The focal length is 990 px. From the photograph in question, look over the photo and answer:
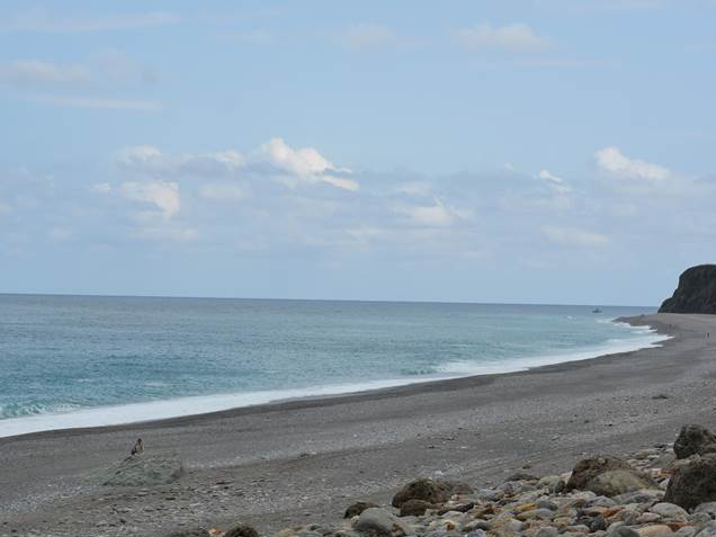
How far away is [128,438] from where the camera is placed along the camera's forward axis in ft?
74.7

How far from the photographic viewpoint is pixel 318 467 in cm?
1751

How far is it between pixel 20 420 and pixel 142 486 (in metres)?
13.9

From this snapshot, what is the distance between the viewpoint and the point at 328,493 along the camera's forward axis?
1509 centimetres

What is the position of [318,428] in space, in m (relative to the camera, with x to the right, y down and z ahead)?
(-0.97, 3.86, 23.68)

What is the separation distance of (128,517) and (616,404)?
1512 centimetres

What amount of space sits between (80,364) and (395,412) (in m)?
29.5

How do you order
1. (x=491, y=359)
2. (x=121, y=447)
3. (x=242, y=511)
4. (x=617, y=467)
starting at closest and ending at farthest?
(x=617, y=467)
(x=242, y=511)
(x=121, y=447)
(x=491, y=359)

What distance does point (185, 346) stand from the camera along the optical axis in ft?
230

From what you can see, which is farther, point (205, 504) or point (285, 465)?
point (285, 465)

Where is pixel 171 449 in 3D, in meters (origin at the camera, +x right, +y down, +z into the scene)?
(-3.93, 3.83, 20.52)

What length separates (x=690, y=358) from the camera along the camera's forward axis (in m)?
42.3

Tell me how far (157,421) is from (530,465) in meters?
13.2

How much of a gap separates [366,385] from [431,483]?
25.7 meters

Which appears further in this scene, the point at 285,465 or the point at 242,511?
the point at 285,465

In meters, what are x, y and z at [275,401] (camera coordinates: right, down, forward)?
(-2.69, 4.32, 31.85)

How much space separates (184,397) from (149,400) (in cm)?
135

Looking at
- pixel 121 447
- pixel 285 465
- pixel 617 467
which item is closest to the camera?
pixel 617 467

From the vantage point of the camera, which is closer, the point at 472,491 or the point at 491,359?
the point at 472,491

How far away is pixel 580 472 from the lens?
11820mm

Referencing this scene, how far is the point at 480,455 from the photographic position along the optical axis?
18182 mm

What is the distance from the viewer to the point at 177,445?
21257 mm

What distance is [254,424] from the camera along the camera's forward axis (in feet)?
81.1
